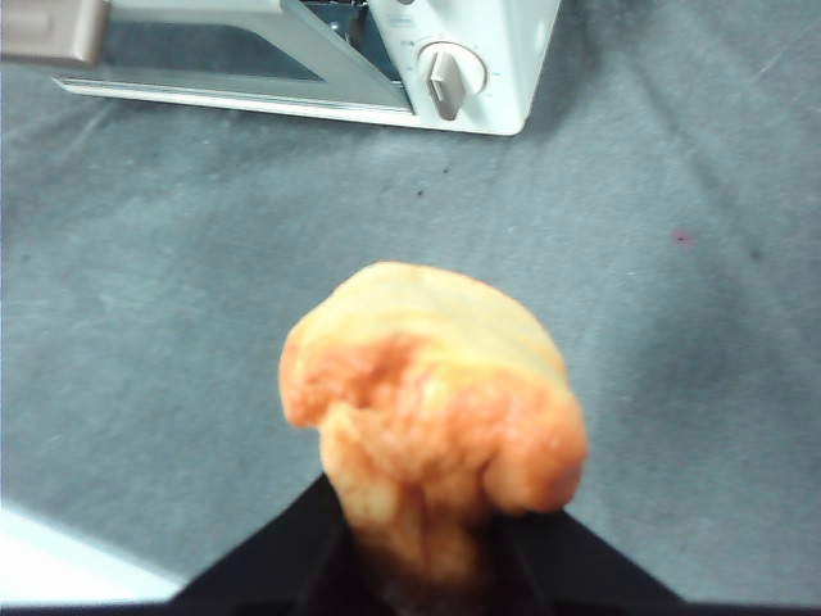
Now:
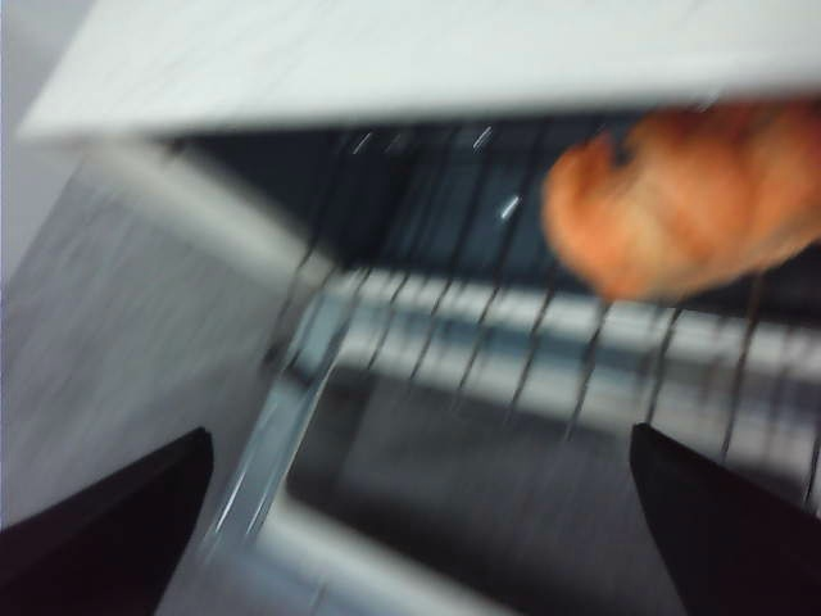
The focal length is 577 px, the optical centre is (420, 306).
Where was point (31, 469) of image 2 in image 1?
out of view
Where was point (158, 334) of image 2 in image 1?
out of view
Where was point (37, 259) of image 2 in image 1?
out of view
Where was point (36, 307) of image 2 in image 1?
out of view
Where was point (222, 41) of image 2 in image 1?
out of view
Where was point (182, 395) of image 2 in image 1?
out of view
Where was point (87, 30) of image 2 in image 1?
out of view
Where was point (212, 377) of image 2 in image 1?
out of view
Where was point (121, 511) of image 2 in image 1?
on the gripper
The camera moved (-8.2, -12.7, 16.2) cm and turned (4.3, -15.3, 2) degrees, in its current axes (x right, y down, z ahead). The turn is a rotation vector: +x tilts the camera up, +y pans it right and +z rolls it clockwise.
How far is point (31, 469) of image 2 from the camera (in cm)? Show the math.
In image 1: out of view, so can't triangulate
Estimated depth ≈ 48.1 cm
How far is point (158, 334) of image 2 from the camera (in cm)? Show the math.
In image 1: out of view, so can't triangulate
Estimated depth ≈ 46.8 cm
